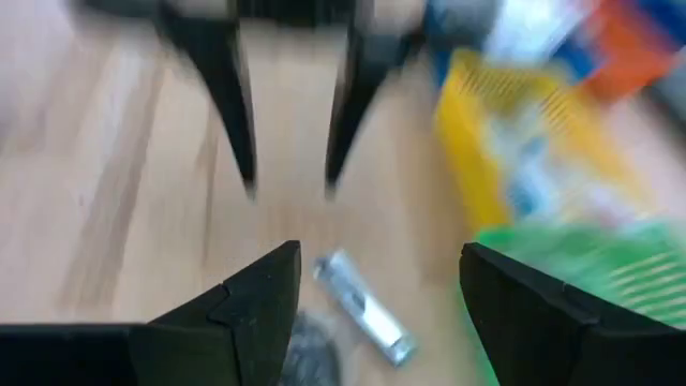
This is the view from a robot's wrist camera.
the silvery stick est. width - 0.8 inches
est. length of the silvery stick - 3.2 inches
